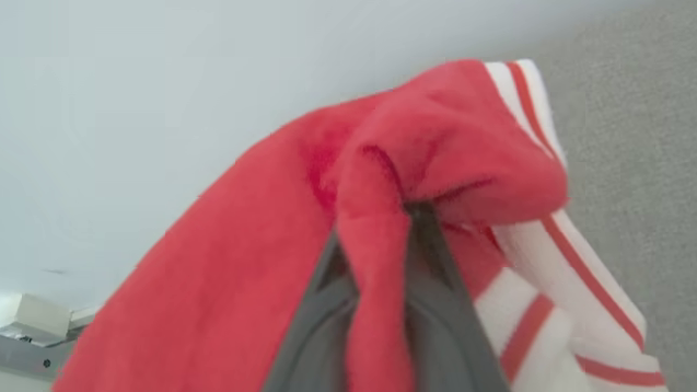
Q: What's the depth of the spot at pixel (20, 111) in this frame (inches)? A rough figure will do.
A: About 20 inches from the camera.
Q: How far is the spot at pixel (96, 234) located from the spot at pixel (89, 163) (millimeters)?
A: Around 138 millimeters.
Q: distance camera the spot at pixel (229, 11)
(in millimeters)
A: It's 437 millimeters away.
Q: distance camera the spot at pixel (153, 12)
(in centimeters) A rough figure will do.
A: The camera is 44 centimeters from the spot at pixel (153, 12).
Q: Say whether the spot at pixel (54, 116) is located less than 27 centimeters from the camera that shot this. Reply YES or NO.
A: NO.
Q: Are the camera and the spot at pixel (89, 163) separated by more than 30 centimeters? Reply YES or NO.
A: YES.
